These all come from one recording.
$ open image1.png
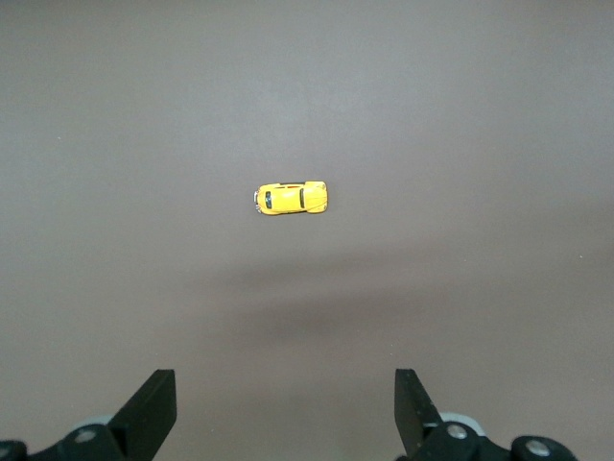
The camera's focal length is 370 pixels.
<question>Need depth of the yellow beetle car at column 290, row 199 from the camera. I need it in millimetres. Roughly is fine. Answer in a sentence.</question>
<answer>Seen from the camera, the yellow beetle car at column 290, row 199 lies at a depth of 554 millimetres.</answer>
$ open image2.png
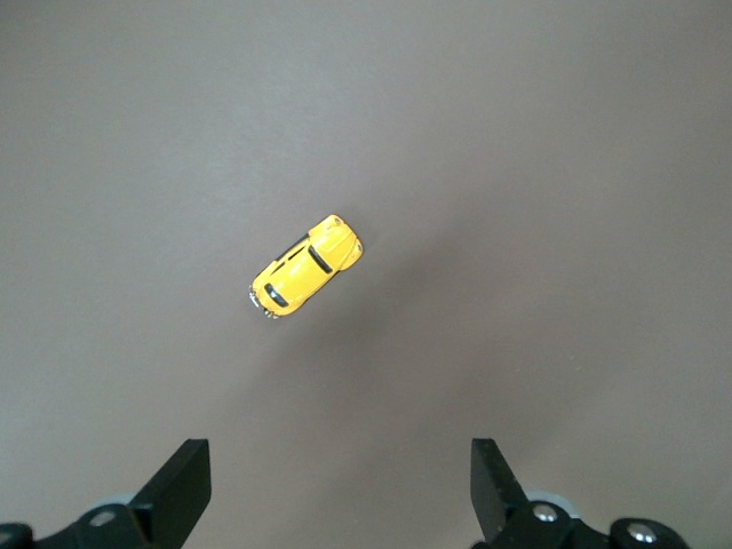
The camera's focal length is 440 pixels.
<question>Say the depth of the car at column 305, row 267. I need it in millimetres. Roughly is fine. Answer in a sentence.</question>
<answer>In camera coordinates, the car at column 305, row 267 has a depth of 391 millimetres.</answer>
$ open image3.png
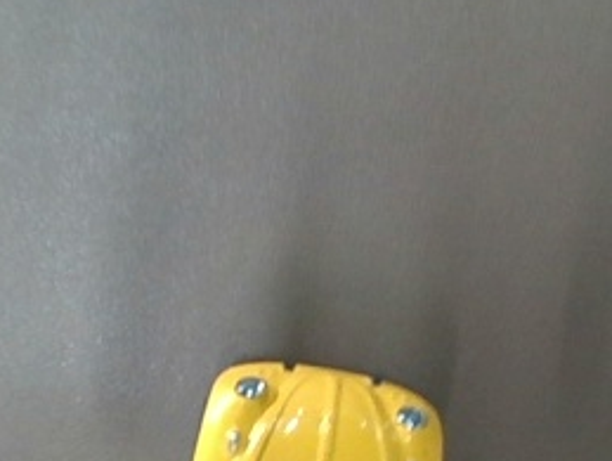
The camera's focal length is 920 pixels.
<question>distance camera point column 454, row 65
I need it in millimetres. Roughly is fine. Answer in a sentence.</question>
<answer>Relative to the camera, point column 454, row 65 sits at a depth of 187 millimetres.</answer>
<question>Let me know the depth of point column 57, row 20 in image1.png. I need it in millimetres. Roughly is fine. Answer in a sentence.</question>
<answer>Measured from the camera, point column 57, row 20 in image1.png is 531 millimetres away.</answer>
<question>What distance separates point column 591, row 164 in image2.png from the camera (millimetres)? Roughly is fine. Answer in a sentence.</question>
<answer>From where the picture was taken, point column 591, row 164 in image2.png is about 437 millimetres away.</answer>
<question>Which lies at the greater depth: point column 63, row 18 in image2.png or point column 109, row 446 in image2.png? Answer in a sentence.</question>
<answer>When point column 63, row 18 in image2.png and point column 109, row 446 in image2.png are compared by camera distance, the farther is point column 109, row 446 in image2.png.</answer>
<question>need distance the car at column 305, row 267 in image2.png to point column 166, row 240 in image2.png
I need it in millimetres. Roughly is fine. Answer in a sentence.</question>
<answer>As the crow flies, the car at column 305, row 267 in image2.png to point column 166, row 240 in image2.png is 129 millimetres.</answer>
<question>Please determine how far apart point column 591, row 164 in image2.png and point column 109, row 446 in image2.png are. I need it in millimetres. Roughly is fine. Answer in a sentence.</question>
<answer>A straight line from point column 591, row 164 in image2.png to point column 109, row 446 in image2.png would be 546 millimetres long.</answer>
